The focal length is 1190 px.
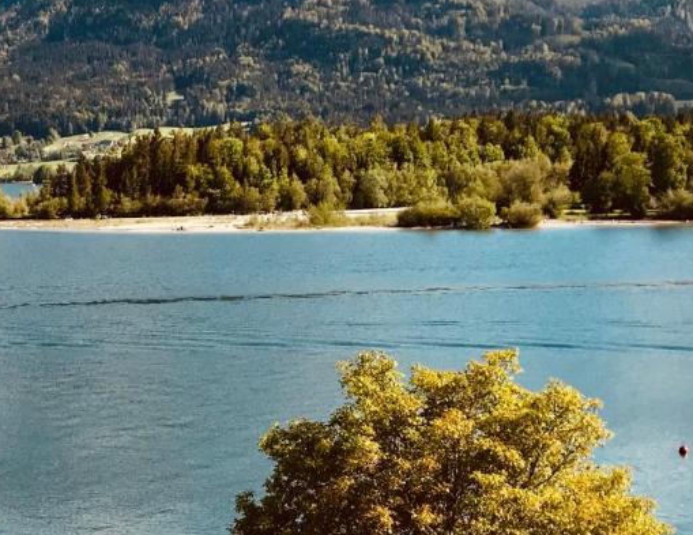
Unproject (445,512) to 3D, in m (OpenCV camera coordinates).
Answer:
(2.22, 5.63, 27.80)

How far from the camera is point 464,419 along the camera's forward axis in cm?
2822

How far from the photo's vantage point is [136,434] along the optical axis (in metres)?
69.8

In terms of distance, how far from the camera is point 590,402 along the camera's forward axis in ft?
101

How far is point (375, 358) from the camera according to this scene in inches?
1175

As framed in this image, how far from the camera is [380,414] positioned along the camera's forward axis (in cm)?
2822

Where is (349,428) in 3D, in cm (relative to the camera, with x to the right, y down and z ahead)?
(3, 376, 2805)

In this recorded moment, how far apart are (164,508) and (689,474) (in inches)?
1118

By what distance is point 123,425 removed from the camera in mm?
72223

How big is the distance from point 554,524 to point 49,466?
136 feet

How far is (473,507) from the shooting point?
27429 mm

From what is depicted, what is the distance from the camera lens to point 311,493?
2798 centimetres

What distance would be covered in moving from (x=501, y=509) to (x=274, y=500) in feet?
17.2

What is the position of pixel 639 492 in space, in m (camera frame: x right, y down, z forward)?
(14.14, 11.09, 61.07)

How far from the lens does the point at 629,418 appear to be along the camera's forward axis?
255 ft
